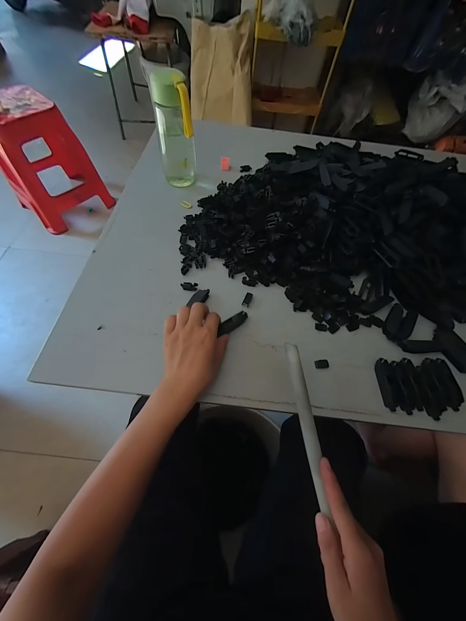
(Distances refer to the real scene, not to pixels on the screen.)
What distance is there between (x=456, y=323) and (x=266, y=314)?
346 mm

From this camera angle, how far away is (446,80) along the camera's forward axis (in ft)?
4.049

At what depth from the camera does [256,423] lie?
78.6cm

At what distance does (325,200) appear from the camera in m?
0.506

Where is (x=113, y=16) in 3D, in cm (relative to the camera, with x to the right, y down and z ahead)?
(-64.1, -158.0, 127.2)

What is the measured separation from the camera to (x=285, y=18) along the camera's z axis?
101.0 centimetres

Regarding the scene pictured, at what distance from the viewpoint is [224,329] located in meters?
0.382

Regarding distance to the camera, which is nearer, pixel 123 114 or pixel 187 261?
pixel 187 261

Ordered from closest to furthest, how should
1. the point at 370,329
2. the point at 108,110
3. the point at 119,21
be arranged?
the point at 370,329
the point at 119,21
the point at 108,110

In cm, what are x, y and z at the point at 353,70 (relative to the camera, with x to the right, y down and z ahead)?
(67.2, -134.2, 131.9)

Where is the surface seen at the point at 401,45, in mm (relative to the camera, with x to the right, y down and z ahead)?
(804, -1263, 1127)

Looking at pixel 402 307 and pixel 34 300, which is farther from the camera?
pixel 34 300

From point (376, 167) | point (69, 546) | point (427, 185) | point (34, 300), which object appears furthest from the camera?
point (34, 300)

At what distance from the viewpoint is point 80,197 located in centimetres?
118.3

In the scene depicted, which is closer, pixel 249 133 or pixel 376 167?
pixel 376 167

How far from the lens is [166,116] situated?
1.459ft

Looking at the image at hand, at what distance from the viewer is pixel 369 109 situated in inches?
55.07

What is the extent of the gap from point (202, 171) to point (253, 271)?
19.46 inches

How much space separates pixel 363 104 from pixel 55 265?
77.40 inches

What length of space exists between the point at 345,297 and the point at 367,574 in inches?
13.76

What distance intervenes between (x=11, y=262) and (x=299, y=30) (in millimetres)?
1698

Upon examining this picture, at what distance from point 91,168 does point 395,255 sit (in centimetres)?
135.6

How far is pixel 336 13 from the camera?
1.133m
